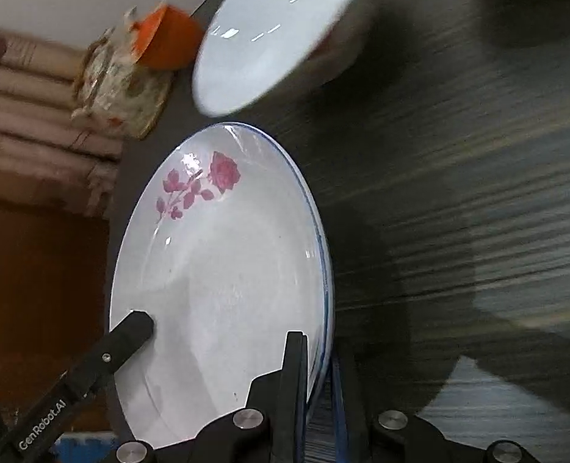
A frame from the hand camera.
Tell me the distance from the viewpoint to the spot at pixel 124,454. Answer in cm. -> approx. 6.2 centimeters
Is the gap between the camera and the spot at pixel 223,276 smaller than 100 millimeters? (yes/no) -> no
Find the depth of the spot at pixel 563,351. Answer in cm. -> approx. 10.7 centimeters
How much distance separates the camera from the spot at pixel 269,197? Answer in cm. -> approx. 16.8 centimeters
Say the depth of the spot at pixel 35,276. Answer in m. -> approx. 0.846 meters
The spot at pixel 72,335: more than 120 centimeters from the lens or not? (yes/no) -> no
